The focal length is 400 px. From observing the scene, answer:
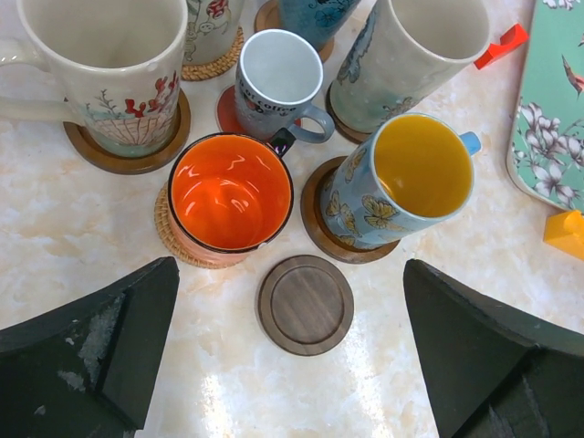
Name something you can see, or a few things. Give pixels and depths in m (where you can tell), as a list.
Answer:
- woven coaster (165, 235)
- bare dark round coaster (305, 304): 0.357 m
- orange cup (230, 195): 0.357 m

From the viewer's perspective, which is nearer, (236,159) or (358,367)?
(236,159)

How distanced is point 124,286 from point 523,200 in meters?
0.48

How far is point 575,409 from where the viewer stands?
0.06 meters

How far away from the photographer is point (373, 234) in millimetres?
324

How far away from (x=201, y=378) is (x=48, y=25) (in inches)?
10.81

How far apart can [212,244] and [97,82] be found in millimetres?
164

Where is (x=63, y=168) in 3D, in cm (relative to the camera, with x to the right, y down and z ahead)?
(-19.8, -4.4, 33.7)

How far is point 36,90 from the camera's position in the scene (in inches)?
13.63

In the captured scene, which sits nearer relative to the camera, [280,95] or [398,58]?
[398,58]

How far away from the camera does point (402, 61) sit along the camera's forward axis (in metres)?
0.30

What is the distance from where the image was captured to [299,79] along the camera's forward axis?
336 mm

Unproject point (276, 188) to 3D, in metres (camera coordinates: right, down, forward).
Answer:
(-0.012, -0.024, 0.308)

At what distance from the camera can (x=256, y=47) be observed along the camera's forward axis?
0.32m

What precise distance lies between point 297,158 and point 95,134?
18.5 cm

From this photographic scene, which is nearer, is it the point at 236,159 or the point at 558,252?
the point at 236,159

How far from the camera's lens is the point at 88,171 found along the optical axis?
1.121 ft

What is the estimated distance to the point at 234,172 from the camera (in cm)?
33.6
